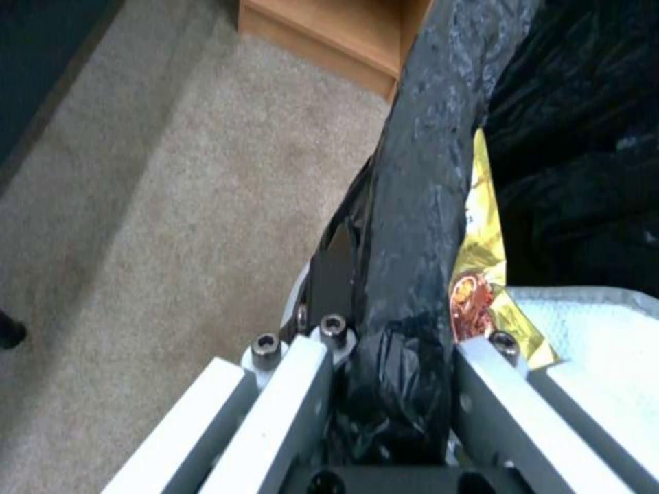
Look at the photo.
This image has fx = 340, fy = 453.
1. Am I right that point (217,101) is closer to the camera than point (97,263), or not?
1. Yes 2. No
2. No
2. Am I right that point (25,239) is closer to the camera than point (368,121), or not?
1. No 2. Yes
2. Yes
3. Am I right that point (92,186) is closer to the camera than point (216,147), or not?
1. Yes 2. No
1. Yes
